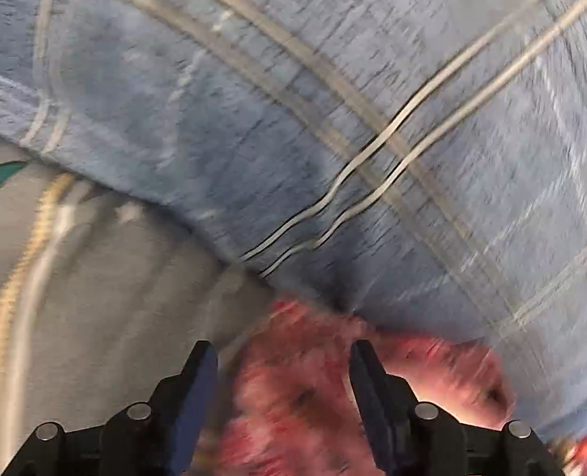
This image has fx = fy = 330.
Quick one: depth of the blue plaid pillow at column 352, row 127? Use a full sentence.
From the look of it, the blue plaid pillow at column 352, row 127 is 12.0 cm from the camera.

Camera-to-spot at column 328, row 63 range? Use a full sentence.
The spot at column 328, row 63 appears at a camera distance of 10.6 cm.

Let me know the depth of the spot at column 195, row 300. Use a full sentence.
The estimated depth of the spot at column 195, row 300 from the camera is 15.5 cm.

Which is the far one, the grey bedspread at column 96, row 341 or the spot at column 274, row 299? Use a full sentence.
For the grey bedspread at column 96, row 341 versus the spot at column 274, row 299, the deeper object is the spot at column 274, row 299.

what is distance of the spot at column 309, row 231 to the camera
Use a full sentence.
Measured from the camera, the spot at column 309, row 231 is 15.1 cm away.

